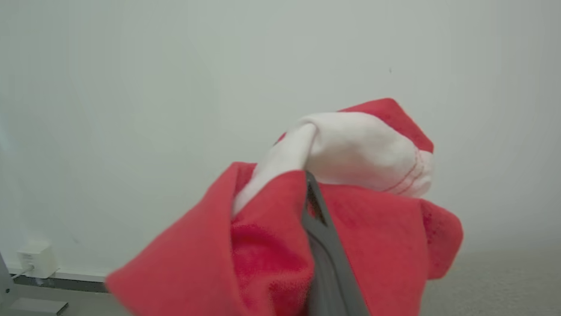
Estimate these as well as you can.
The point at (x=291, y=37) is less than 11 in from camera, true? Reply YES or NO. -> NO
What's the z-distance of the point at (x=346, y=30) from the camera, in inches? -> 22 in
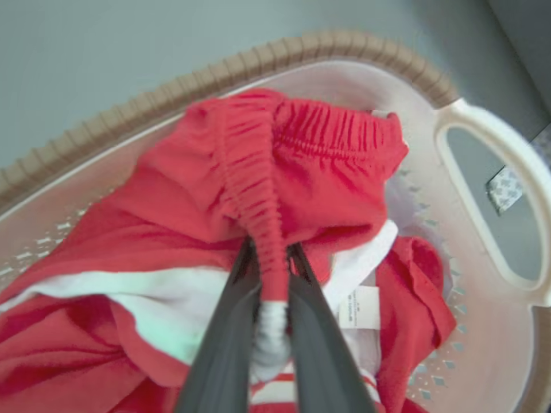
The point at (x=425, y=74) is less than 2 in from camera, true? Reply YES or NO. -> NO
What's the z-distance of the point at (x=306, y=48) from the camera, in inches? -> 5 in
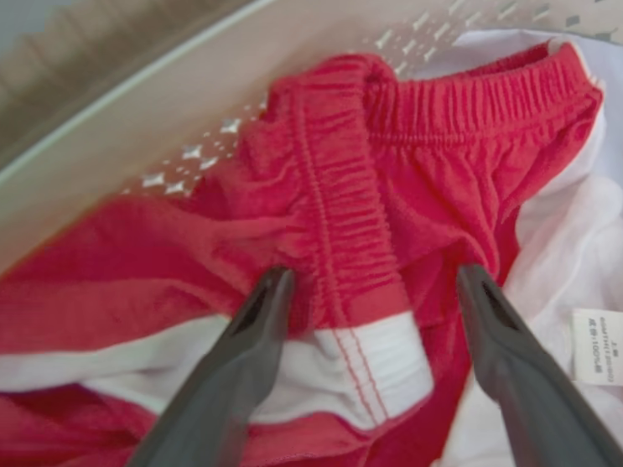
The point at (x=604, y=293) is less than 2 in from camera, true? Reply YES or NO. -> NO
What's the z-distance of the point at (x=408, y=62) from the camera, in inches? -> 6 in
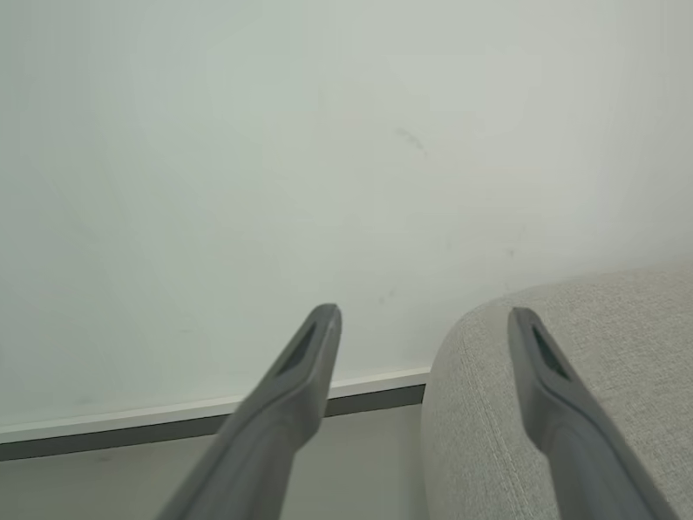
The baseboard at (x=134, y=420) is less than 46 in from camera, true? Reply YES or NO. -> YES
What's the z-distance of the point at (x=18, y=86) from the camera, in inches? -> 21 in
